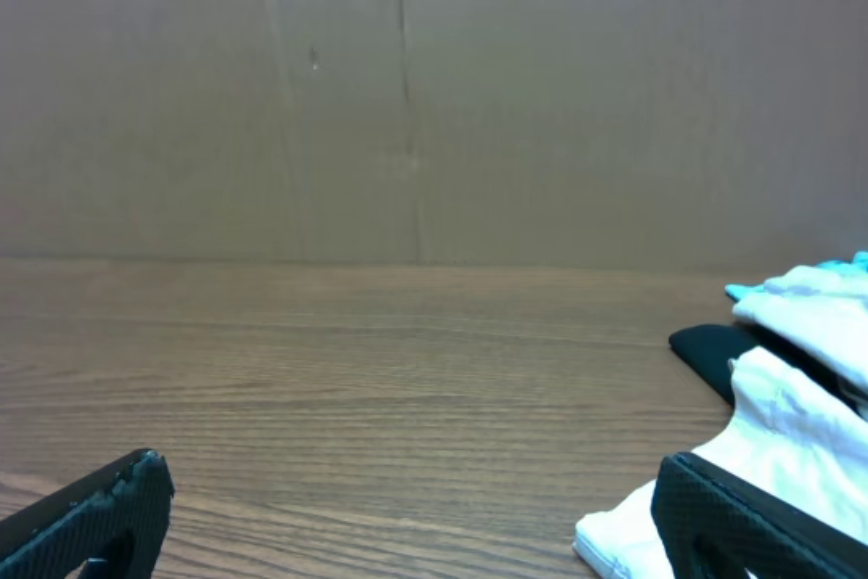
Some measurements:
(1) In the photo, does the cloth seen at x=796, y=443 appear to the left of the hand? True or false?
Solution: false
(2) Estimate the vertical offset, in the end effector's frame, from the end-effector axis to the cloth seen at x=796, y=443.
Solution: down 5.5 inches
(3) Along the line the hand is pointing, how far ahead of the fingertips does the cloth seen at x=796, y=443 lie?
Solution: roughly 6.7 inches
